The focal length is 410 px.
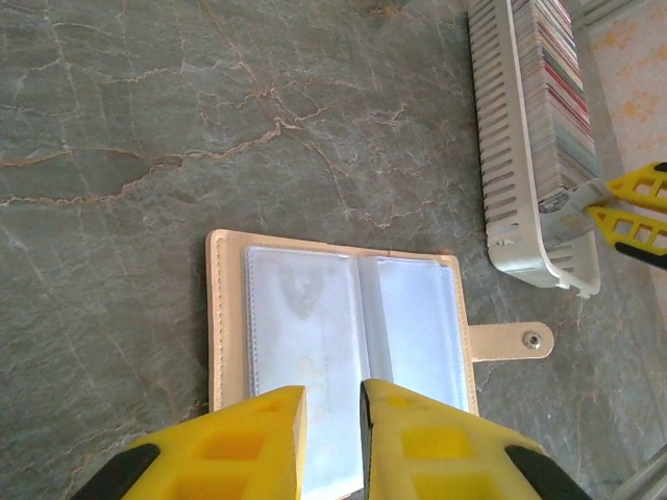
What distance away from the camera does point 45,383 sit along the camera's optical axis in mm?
112

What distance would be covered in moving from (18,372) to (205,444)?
0.072 meters

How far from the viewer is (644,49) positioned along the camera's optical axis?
0.680 m

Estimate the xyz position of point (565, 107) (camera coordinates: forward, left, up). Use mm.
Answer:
(299, -175, 106)

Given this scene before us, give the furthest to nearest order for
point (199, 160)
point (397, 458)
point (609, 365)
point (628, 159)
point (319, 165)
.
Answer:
point (628, 159) > point (609, 365) > point (319, 165) > point (199, 160) > point (397, 458)

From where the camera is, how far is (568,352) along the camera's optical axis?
1.125 ft

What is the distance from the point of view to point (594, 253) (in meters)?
0.313

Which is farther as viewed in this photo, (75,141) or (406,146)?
(406,146)

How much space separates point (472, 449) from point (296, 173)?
0.147 meters

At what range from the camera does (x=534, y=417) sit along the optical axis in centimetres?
28.2

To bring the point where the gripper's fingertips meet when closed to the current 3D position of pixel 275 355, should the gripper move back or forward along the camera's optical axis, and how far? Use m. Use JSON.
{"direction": "forward", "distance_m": 0.054}

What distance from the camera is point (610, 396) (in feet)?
1.258

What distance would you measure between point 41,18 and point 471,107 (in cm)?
28.6

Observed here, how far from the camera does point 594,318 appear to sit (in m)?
0.403

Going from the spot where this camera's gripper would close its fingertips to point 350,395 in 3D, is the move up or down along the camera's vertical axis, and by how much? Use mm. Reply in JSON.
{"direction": "down", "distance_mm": 24}

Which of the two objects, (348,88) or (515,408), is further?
(515,408)

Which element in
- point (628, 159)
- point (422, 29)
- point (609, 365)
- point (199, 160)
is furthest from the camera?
point (628, 159)

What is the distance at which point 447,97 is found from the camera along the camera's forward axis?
30.3 centimetres

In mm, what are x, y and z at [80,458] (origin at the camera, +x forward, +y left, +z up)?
(113, 69, -58)

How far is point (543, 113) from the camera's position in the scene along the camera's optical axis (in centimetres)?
27.6

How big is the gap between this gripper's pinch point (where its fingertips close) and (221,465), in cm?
3.8

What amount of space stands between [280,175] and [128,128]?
6.4 cm

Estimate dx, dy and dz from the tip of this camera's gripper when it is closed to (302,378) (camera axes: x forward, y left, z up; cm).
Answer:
(5.9, 1.1, -1.3)

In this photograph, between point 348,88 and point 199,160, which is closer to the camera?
point 199,160

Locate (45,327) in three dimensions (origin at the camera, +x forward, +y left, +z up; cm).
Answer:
(11.4, 8.0, -2.2)

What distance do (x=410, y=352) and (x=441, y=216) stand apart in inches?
3.94

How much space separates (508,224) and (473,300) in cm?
5.7
